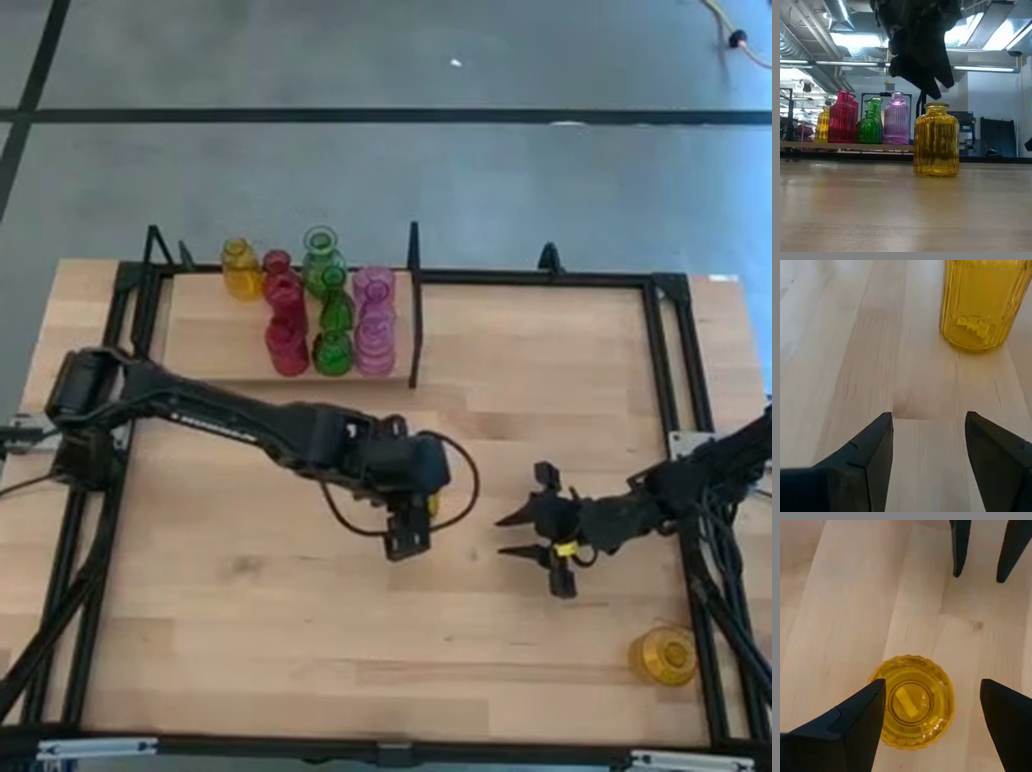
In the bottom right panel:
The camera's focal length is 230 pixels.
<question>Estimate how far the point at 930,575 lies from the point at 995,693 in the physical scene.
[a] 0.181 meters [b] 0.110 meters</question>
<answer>a</answer>
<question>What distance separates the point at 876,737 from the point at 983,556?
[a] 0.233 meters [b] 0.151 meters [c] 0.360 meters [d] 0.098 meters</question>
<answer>a</answer>
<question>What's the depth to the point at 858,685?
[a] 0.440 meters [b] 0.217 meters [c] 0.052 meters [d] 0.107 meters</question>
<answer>b</answer>
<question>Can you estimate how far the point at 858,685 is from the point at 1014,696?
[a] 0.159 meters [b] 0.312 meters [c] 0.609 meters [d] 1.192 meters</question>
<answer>a</answer>
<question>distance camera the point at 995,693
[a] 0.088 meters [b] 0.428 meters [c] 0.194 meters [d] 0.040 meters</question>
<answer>a</answer>
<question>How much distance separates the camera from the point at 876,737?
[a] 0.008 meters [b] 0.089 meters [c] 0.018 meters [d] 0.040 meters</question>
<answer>b</answer>
